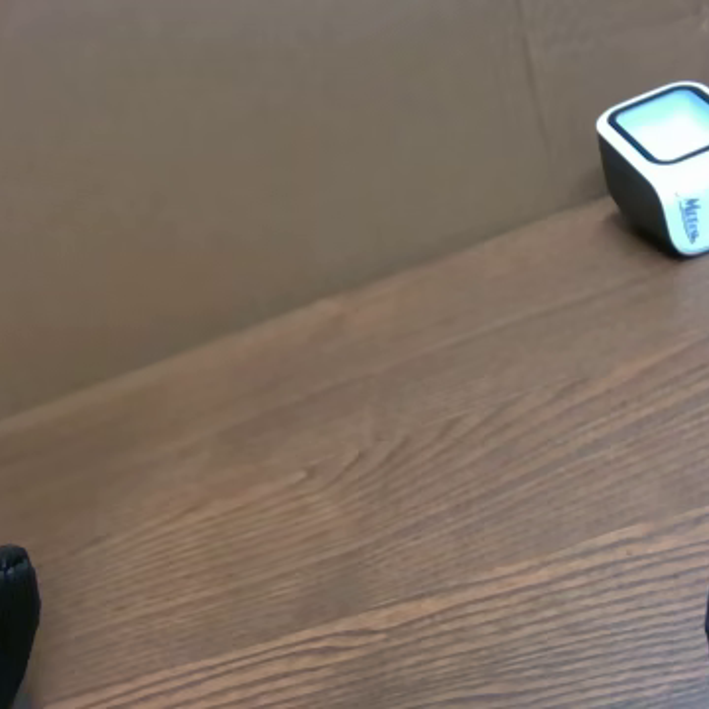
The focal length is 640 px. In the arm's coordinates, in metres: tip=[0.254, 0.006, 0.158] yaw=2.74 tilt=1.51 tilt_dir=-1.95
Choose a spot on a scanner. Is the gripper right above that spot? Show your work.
Scanner: pixel (696, 168)
Going straight down, the gripper lands: below the image
Error right in the image ≈ 0.207 m
Error up in the image ≈ 0.374 m
Image right, in the arm's axes = (cos(yaw), sin(yaw)) = (cos(2.74), sin(2.74)) = (-0.920, 0.391)
Image up, in the arm's axes = (-sin(yaw), cos(yaw)) = (-0.391, -0.920)
Move = error right * image right + error up * image up = 0.207 * (-0.920, 0.391) + 0.374 * (-0.391, -0.920) = (-0.337, -0.263) m
Target = tip + move = (0.254, 0.006) + (-0.337, -0.263) = (-0.083, -0.257) m
Length of the move = sqrt((-0.337)^2 + (-0.263)^2) = 0.427 m
Lined up (within 0.02 m)? 0.427 >= 0.02, so no
